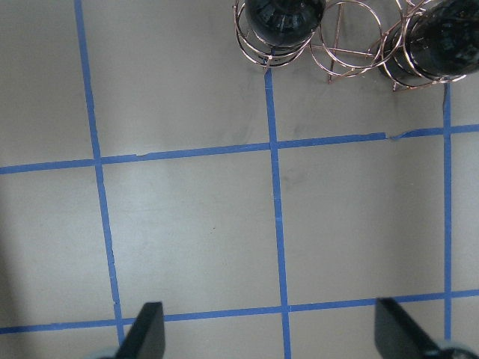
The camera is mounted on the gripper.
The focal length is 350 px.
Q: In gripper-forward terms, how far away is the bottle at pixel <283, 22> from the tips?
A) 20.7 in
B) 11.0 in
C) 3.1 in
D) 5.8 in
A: D)
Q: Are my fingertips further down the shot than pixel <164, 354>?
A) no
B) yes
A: A)
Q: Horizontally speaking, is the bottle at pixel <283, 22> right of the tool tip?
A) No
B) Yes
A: B)
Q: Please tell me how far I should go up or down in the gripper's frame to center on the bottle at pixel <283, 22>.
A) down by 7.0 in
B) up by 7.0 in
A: B)
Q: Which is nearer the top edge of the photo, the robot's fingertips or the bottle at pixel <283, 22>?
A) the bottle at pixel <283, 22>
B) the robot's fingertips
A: A)
